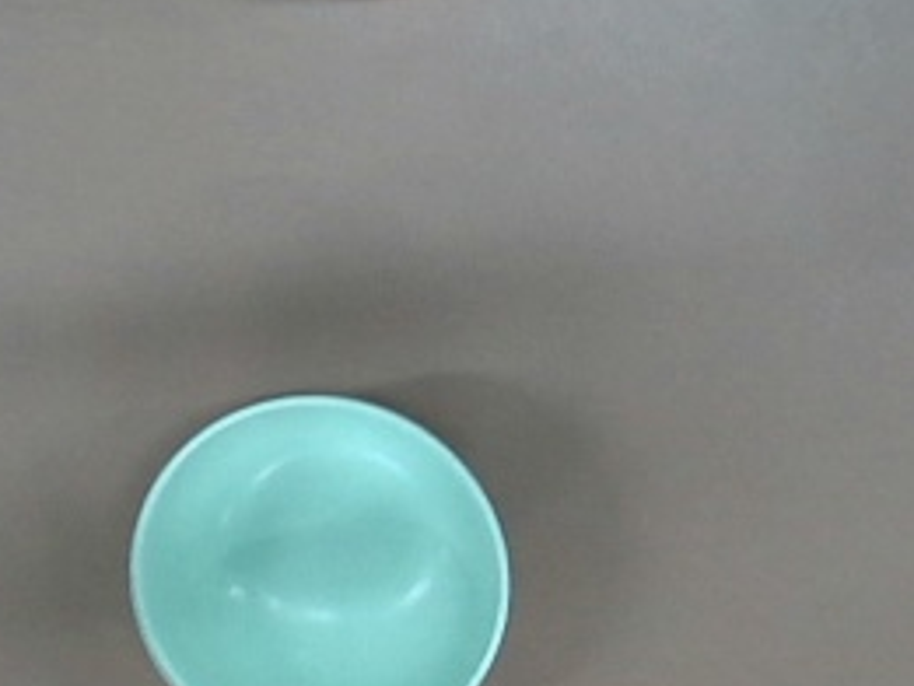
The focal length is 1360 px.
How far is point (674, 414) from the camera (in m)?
0.507
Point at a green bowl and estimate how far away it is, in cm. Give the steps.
Pixel: (320, 579)
Edge pixels: (134, 579), (506, 579)
Apparent size = 506 - 134 = 372 px
Physical size ≈ 13.4 cm
Depth = focal length * physical size / apparent size = 1360 * 13.4 / 372 = 49.0 cm
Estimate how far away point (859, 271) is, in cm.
49.1
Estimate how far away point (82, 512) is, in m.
0.538
